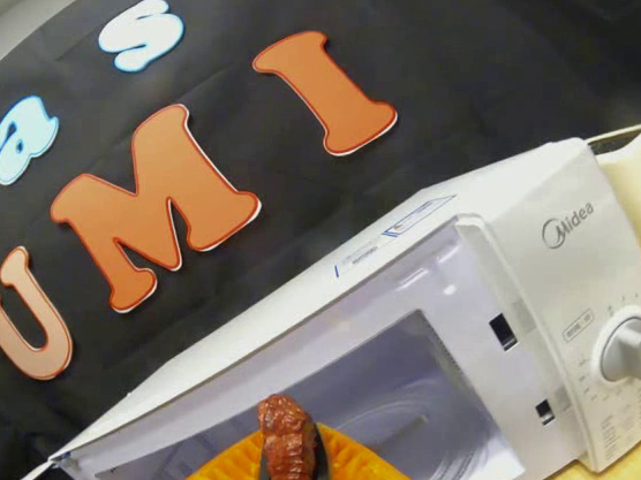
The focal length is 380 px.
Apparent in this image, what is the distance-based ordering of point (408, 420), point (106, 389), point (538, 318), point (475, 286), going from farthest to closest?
point (106, 389)
point (408, 420)
point (475, 286)
point (538, 318)

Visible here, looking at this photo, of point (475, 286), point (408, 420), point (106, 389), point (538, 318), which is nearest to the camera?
point (538, 318)

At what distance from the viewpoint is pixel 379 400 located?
40.1 cm

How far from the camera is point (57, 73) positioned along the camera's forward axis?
593mm

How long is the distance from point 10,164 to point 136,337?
0.53 m

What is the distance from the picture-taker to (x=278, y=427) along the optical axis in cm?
11.0

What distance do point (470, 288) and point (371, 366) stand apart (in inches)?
11.37

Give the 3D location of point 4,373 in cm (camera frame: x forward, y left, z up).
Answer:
(53.1, 70.2, -32.6)

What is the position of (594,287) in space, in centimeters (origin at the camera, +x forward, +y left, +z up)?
(14.0, -13.5, -2.2)

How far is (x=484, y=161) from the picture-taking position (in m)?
0.63

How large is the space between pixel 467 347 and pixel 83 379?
0.75m

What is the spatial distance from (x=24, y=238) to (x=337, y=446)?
782 mm

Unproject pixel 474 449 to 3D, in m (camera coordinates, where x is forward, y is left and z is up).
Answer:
(0.234, -0.132, -0.190)

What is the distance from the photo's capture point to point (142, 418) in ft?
0.56

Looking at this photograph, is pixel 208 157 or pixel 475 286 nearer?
pixel 475 286

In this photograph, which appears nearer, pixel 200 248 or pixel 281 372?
pixel 281 372

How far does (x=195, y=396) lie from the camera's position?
0.17 metres

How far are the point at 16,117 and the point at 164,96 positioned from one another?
395 mm

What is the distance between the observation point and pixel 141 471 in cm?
22.0

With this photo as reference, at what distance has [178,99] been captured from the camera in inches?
24.04

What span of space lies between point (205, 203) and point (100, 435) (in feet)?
1.62

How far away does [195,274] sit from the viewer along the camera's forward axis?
61.3cm

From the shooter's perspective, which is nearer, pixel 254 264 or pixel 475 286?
pixel 475 286
